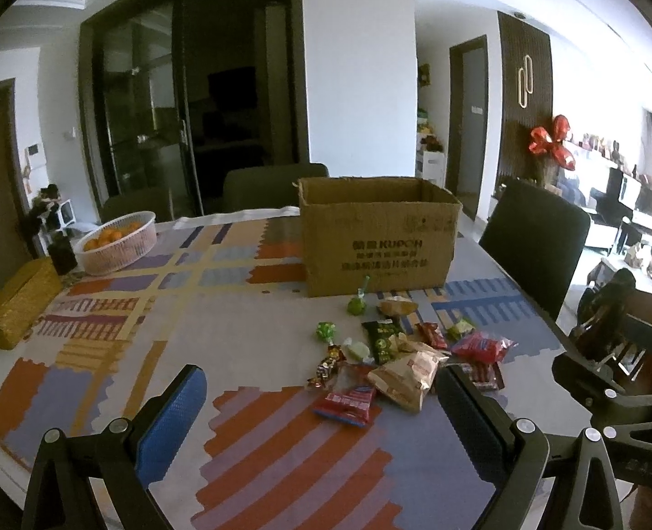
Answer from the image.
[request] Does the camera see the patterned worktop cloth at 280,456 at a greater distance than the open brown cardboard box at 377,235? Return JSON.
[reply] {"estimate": false}
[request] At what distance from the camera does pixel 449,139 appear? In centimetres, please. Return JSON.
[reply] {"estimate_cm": 297.4}
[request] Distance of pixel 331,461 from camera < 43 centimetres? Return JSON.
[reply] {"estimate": true}
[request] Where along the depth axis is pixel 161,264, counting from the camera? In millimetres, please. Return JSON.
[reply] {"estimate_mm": 520}
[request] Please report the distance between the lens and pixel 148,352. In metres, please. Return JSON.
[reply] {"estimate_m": 0.310}
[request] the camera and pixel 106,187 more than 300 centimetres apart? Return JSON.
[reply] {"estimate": false}
